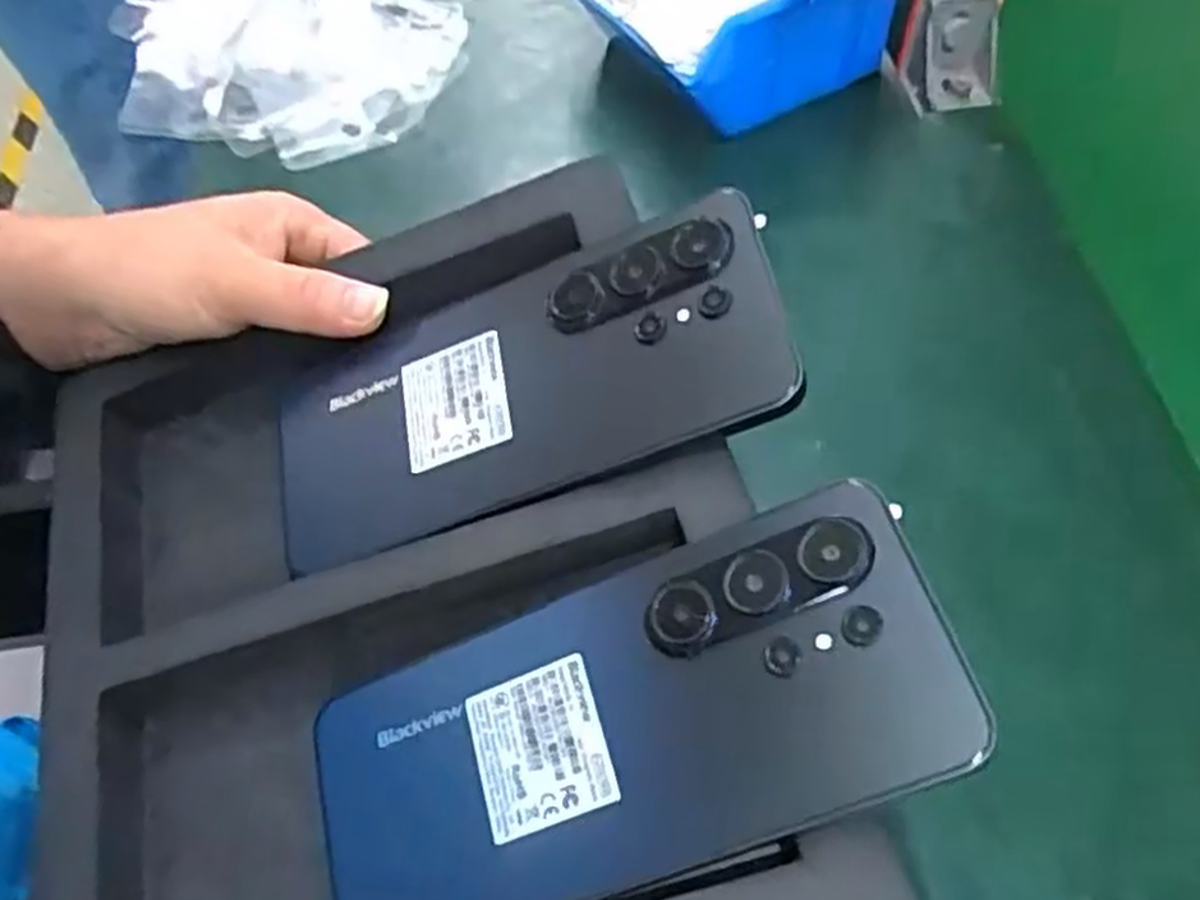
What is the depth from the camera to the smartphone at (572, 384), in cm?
28.9
